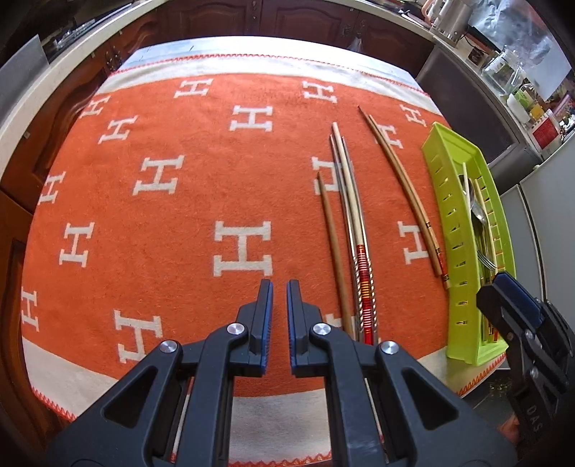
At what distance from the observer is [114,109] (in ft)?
0.713

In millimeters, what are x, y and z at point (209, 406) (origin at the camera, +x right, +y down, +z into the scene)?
(-20, 49, 43)

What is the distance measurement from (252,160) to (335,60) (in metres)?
0.312

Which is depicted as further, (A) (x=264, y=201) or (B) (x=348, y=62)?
(B) (x=348, y=62)

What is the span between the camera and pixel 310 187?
204 millimetres

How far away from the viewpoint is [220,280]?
16.2cm

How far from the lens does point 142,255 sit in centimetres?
15.8

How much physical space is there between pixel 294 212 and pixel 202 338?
0.424ft

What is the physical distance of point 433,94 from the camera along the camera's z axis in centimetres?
65.4

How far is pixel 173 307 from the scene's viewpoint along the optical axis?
0.485ft

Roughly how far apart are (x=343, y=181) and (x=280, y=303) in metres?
0.129

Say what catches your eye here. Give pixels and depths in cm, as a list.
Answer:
- orange cloth (173, 223): 17.3 cm
- green utensil tray (464, 230): 17.3 cm
- single brown chopstick (332, 244): 18.3 cm

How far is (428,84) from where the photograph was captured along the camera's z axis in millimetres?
662

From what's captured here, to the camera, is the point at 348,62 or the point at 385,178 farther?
the point at 348,62

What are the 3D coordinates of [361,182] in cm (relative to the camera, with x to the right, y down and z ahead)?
(8.3, -4.5, 21.7)

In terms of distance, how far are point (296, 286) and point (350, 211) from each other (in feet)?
0.361

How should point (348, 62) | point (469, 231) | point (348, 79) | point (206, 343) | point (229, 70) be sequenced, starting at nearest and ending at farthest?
1. point (206, 343)
2. point (469, 231)
3. point (229, 70)
4. point (348, 79)
5. point (348, 62)

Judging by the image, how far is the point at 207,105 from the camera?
232mm
